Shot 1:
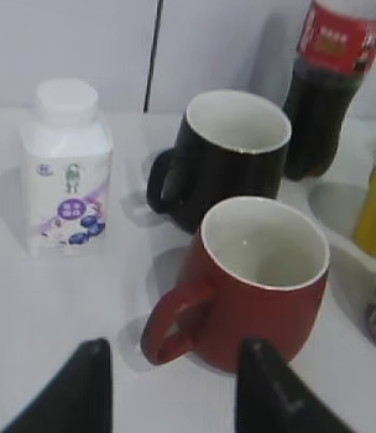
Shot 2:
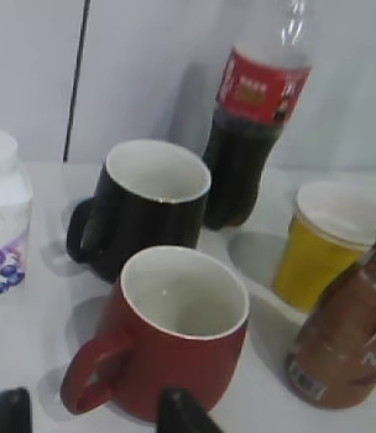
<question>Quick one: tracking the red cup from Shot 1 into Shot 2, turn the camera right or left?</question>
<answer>left</answer>
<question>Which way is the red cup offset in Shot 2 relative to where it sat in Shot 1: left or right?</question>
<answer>left</answer>
